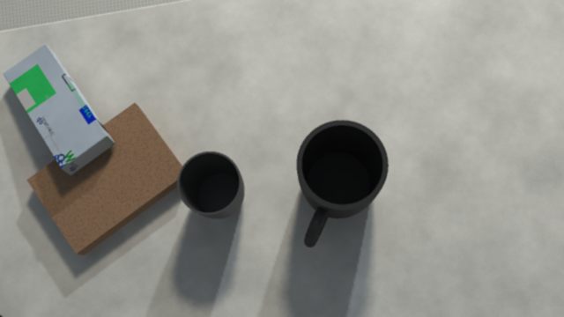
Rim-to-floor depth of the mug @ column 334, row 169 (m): 0.087
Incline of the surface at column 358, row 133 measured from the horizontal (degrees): 89
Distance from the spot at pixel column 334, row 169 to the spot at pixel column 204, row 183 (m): 0.119
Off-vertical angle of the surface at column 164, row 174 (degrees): 90
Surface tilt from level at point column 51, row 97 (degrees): 12
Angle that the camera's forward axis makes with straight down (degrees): 12
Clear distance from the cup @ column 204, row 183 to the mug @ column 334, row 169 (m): 0.046
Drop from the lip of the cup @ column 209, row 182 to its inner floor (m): 0.067
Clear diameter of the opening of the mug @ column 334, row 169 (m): 0.063
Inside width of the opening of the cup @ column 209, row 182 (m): 0.049
